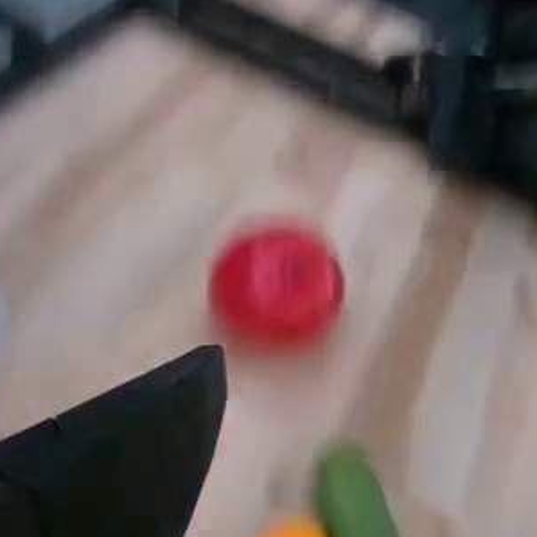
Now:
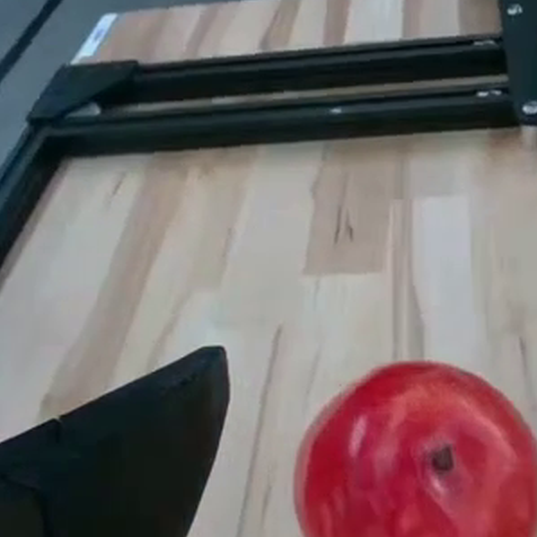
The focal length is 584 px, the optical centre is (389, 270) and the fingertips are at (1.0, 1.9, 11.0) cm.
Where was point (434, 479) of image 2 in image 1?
[291, 283]
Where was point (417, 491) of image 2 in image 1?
[279, 280]
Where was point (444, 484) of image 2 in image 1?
[292, 287]
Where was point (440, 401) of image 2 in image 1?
[310, 249]
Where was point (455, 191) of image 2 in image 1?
[380, 173]
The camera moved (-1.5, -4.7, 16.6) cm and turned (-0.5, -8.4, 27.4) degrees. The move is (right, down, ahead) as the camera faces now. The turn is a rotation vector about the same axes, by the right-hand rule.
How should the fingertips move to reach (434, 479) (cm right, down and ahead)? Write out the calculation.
In image 1: (291, 283)
Lens distortion: small
Corrected for the turn = (291, 283) rotated by (0.5, 8.4, -27.4) degrees = (390, 301)
Shift in y = 301 - 479 = -178 px
Pixels from centre = 301 - 270 = 31 px
Depth = (focal length × move down - pixels from centre × move ahead) / shift = (584 × (-4.7) - 31 × 16.6) / (-178) = (-2744.8 - 514.6) / (-178) = -3259.4 / (-178) = 18.3 cm
Right of the camera = (x - centre x) × depth / focal length = (434 - 389) × 18.3 / 584 = 1.4 cm
Down from the camera = (y - centre y) × depth / focal length = (479 - 270) × 18.3 / 584 = 6.5 cm
Offset = (right, down, depth) - fingertips = (1.4, 6.5, 18.3) - (1.0, 1.9, 11.0) = (0.4, 4.6, 7.3) cm
Between the fingers? no
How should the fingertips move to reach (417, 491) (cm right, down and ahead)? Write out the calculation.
In image 1: (279, 280)
Lens distortion: small
Corrected for the turn = (279, 280) rotated by (0.5, 8.4, -27.4) degrees = (378, 304)
Shift in y = 304 - 491 = -187 px
Pixels from centre = 304 - 270 = 34 px
Depth = (focal length × move down - pixels from centre × move ahead) / shift = (584 × (-4.7) - 34 × 16.6) / (-187) = (-2744.8 - 564.4) / (-187) = -3309.2 / (-187) = 17.7 cm
Right of the camera = (x - centre x) × depth / focal length = (417 - 389) × 17.7 / 584 = 0.8 cm
Down from the camera = (y - centre y) × depth / focal length = (491 - 270) × 17.7 / 584 = 6.7 cm
Offset = (right, down, depth) - fingertips = (0.8, 6.7, 17.7) - (1.0, 1.9, 11.0) = (-0.2, 4.8, 6.7) cm
Between the fingers? no
